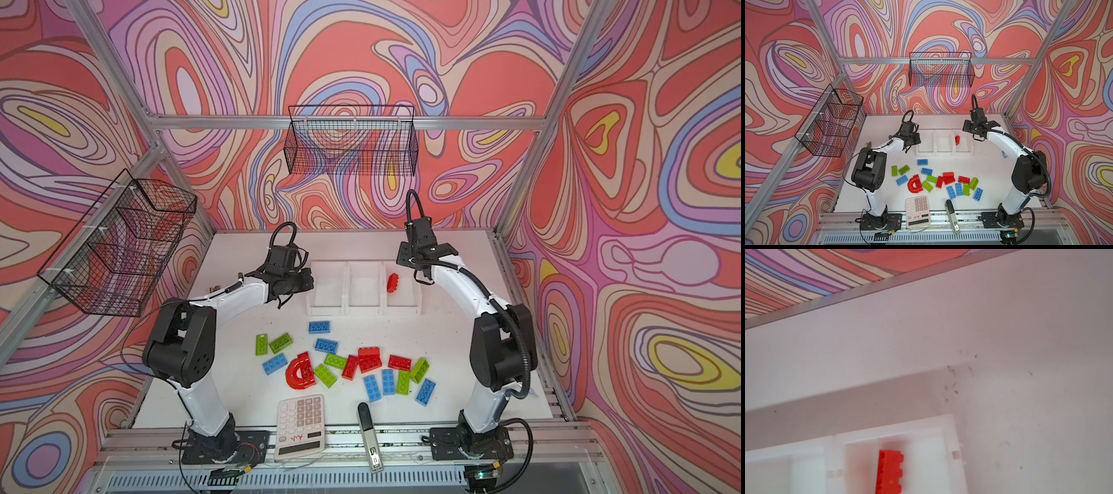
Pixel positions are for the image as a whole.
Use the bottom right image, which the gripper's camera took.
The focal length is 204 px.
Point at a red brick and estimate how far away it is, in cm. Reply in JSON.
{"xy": [887, 482], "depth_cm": 22.4}
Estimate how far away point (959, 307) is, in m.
0.31
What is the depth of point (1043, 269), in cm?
30.0
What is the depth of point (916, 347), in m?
0.30
